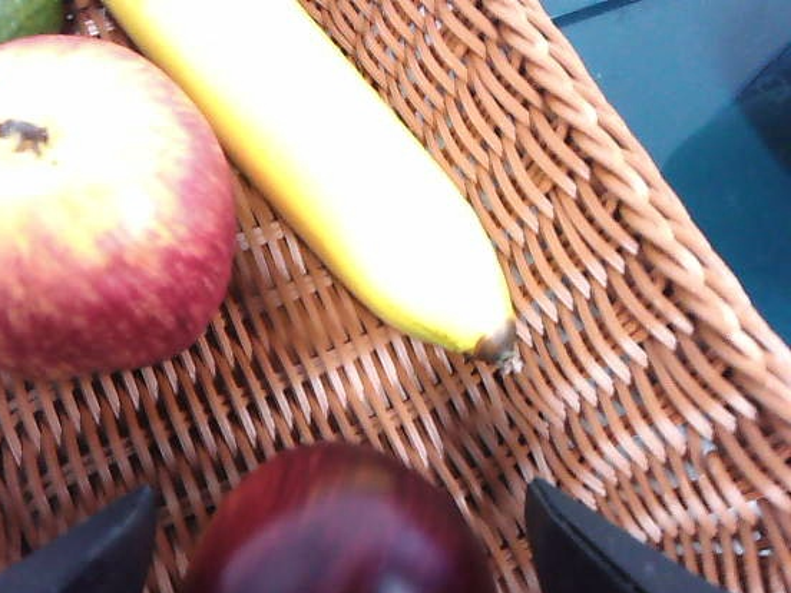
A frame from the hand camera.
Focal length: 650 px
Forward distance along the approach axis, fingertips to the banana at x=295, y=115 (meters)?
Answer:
about 0.060 m
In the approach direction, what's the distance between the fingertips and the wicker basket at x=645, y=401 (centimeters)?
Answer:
about 2.9 cm
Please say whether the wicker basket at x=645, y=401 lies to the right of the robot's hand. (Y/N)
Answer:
Y
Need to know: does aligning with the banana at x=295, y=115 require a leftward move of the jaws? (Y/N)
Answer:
Y
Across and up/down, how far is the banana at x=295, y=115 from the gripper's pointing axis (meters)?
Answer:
left 0.012 m; up 0.068 m
